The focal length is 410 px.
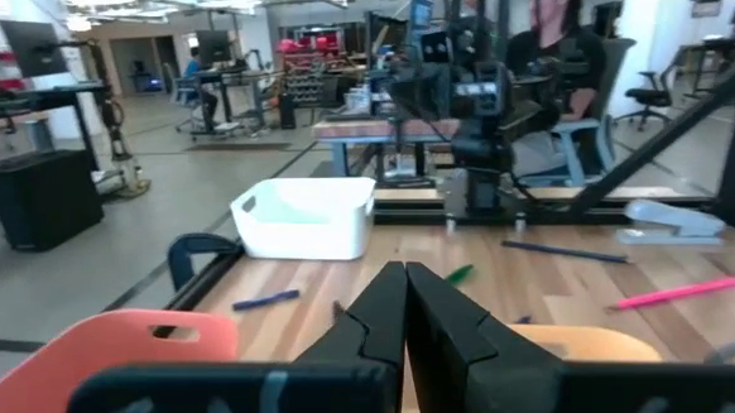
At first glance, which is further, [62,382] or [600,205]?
[600,205]

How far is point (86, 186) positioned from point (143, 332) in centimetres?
332.9

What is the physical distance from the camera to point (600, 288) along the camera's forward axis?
471mm

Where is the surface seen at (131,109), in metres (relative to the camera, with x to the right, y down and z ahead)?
(-3.048, -1.259, 5.318)

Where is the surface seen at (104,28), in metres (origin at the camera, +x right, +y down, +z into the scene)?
(-3.128, -2.117, 4.884)

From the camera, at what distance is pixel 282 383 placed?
0.034 meters

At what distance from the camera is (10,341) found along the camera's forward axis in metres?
1.853

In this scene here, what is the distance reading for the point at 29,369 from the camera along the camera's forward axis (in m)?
0.295

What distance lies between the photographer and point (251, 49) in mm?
5067

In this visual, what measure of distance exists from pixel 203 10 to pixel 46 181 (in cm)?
301.7

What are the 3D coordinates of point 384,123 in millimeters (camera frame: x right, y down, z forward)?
(70, -337, 1660)

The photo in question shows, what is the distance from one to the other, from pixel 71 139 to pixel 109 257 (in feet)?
6.621

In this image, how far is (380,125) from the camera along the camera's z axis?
1.664m

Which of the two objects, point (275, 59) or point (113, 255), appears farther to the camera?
point (275, 59)

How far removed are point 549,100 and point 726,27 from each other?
5.595 meters

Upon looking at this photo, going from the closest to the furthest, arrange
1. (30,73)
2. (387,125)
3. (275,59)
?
(387,125) → (30,73) → (275,59)

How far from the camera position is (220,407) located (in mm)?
34

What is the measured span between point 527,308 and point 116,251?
286.5 centimetres

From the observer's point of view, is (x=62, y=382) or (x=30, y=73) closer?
(x=62, y=382)

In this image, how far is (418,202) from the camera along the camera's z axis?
73.7 cm

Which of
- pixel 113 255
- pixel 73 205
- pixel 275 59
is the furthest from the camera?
pixel 275 59

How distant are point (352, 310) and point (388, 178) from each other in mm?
2782

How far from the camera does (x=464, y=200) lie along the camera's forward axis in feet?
2.286
